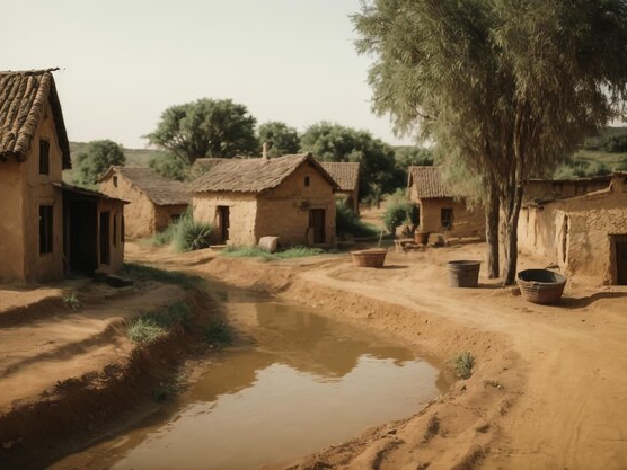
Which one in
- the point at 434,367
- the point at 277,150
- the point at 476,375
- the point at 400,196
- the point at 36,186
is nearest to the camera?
the point at 476,375

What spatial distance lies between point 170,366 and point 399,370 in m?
4.75

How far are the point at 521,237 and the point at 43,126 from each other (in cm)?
1839

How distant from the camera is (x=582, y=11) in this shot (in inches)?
520

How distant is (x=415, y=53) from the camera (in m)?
15.3

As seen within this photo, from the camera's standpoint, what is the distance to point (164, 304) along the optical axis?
13.8 m

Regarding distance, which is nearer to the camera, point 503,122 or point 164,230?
point 503,122

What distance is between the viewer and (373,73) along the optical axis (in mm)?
17753

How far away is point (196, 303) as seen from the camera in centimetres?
1581

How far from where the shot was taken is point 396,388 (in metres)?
10.5

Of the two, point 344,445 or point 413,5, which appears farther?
point 413,5

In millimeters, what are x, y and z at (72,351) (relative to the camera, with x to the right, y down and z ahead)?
(-4251, 2051, 9642)

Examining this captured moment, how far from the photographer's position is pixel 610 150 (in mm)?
51715

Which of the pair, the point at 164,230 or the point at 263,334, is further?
the point at 164,230

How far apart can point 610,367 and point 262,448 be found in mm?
6096

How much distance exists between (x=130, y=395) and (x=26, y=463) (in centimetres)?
259

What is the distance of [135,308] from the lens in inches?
519

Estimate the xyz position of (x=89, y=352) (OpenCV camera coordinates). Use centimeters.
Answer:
(-402, 210, 980)

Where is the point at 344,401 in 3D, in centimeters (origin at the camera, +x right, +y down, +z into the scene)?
(55, 298, 982)

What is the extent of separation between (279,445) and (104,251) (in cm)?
1148

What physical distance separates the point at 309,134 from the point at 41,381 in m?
40.5

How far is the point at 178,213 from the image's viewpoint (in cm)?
3111

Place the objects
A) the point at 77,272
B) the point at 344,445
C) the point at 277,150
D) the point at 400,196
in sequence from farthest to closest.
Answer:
the point at 277,150 > the point at 400,196 > the point at 77,272 > the point at 344,445
